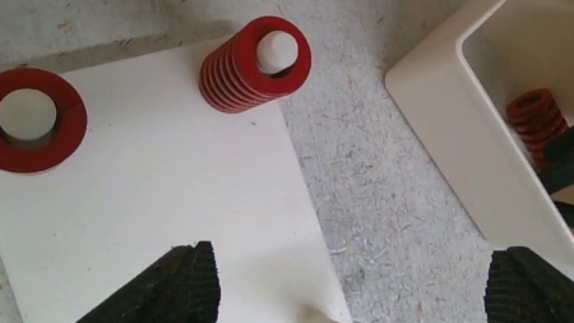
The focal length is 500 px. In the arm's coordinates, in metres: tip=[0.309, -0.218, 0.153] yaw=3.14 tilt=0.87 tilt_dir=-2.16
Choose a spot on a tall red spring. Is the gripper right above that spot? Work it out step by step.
Tall red spring: at (235, 84)
Going straight down, the gripper lands at: (179, 247)
Gap right in the image: about 0.004 m
Gap up in the image: about 0.061 m
Image right, in the arm's axes = (cos(yaw), sin(yaw)) = (cos(3.14), sin(3.14)) = (-1.000, 0.002)
Image up, in the arm's axes = (-sin(yaw), cos(yaw)) = (-0.002, -1.000)
Move = gap right * image right + gap up * image up = 0.004 * (-1.000, 0.002) + 0.061 * (-0.002, -1.000) = (-0.004, -0.061) m
New position = tip + move = (0.309, -0.218) + (-0.004, -0.061) = (0.305, -0.279) m
Length of the move = sqrt((-0.004)^2 + (-0.061)^2) = 0.061 m
Lined up (within 0.02 m)? 0.061 >= 0.02, so no
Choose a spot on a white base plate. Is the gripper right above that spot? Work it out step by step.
White base plate: at (166, 171)
Going straight down, the gripper lands at: (179, 247)
Gap right in the image: about -0.011 m
Gap up in the image: about 0.031 m
Image right, in the arm's axes = (cos(yaw), sin(yaw)) = (cos(3.14), sin(3.14)) = (-1.000, 0.002)
Image up, in the arm's axes = (-sin(yaw), cos(yaw)) = (-0.002, -1.000)
Move = gap right * image right + gap up * image up = -0.011 * (-1.000, 0.002) + 0.031 * (-0.002, -1.000) = (0.011, -0.031) m
New position = tip + move = (0.309, -0.218) + (0.011, -0.031) = (0.320, -0.249) m
Length of the move = sqrt(0.011^2 + (-0.031)^2) = 0.033 m
Lined up (within 0.02 m)? 0.033 >= 0.02, so no
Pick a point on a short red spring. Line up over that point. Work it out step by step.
Short red spring: at (535, 116)
Going straight down, the gripper lands at: (179, 247)
Gap right in the image: about 0.210 m
Gap up in the image: about 0.075 m
Image right, in the arm's axes = (cos(yaw), sin(yaw)) = (cos(3.14), sin(3.14)) = (-1.000, 0.002)
Image up, in the arm's axes = (-sin(yaw), cos(yaw)) = (-0.002, -1.000)
Move = gap right * image right + gap up * image up = 0.210 * (-1.000, 0.002) + 0.075 * (-0.002, -1.000) = (-0.210, -0.075) m
New position = tip + move = (0.309, -0.218) + (-0.210, -0.075) = (0.099, -0.293) m
Length of the move = sqrt((-0.210)^2 + (-0.075)^2) = 0.223 m
Lined up already (within 0.02 m)? 0.223 >= 0.02, so no
